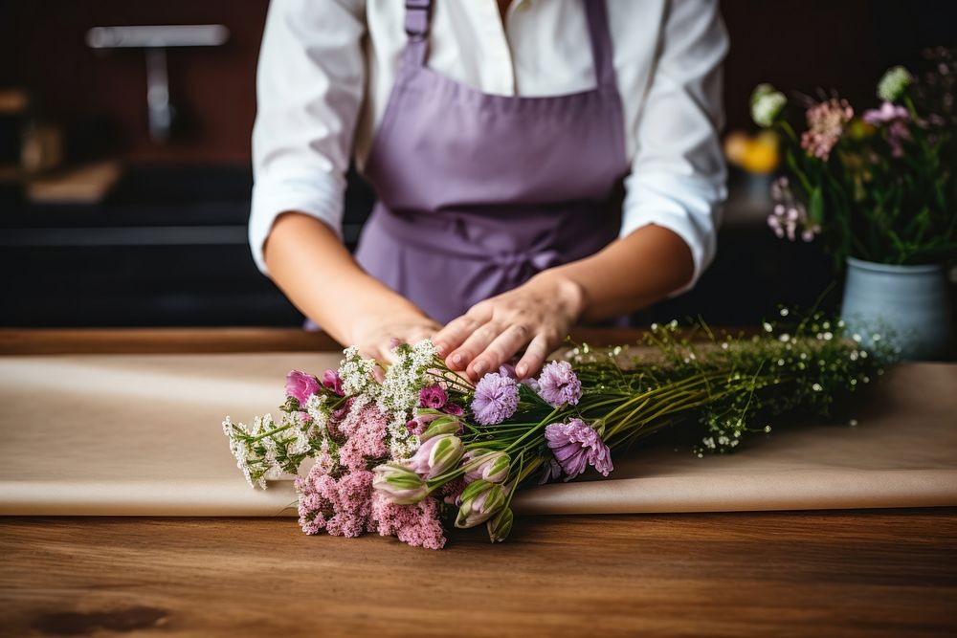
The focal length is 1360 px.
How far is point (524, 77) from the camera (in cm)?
166.6
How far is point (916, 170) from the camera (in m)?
1.460
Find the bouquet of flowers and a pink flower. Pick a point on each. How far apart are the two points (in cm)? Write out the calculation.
Bouquet of flowers: pixel (529, 425), depth ≈ 116.0 cm
Pink flower: pixel (335, 502), depth ≈ 113.6 cm
Gap in the image plane ≈ 17.4 cm
Depth gap = 116.0 − 113.6 = 2.4 cm
Total distance = √(gap in the image plane² + depth gap²) = √(17.4² + 2.4²) = 17.6 cm
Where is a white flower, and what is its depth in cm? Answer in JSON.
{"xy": [406, 378], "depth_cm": 112.7}
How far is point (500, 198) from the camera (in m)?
1.701
